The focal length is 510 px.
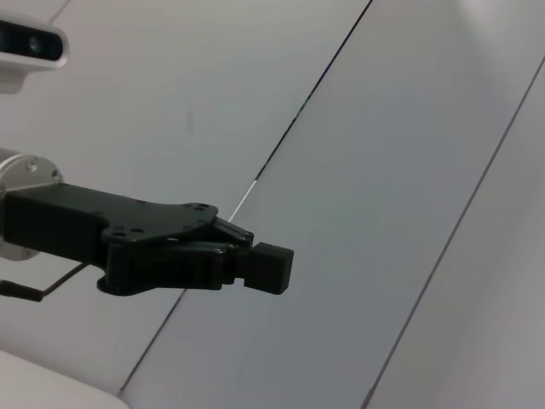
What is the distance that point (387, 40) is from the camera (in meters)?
0.91

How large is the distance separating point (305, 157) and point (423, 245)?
0.30m

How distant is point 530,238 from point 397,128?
0.28m

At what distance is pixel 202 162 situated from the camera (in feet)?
2.84

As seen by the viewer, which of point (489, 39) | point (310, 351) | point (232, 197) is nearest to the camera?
point (310, 351)

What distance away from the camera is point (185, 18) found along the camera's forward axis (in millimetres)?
810

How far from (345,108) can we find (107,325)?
526mm

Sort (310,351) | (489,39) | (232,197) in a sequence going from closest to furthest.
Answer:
(310,351), (489,39), (232,197)

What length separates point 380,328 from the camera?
62.0 centimetres

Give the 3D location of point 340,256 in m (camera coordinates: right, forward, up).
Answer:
(0.086, 0.715, -0.071)

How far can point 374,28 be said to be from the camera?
95.6 centimetres

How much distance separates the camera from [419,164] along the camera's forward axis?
72.0 centimetres

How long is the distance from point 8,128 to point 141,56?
0.21 m

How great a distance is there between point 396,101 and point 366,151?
0.315 feet

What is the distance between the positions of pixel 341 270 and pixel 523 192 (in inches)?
9.63

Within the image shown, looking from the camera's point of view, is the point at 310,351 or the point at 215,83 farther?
the point at 215,83

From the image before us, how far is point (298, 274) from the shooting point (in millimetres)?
745

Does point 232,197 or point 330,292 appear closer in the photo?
point 330,292

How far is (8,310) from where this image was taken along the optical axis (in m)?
0.73

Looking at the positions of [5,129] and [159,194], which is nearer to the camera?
[5,129]

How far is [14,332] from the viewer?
0.74 meters

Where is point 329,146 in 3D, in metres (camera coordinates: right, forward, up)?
(0.085, 0.851, 0.097)

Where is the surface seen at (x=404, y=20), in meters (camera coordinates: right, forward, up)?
(0.221, 0.916, 0.326)
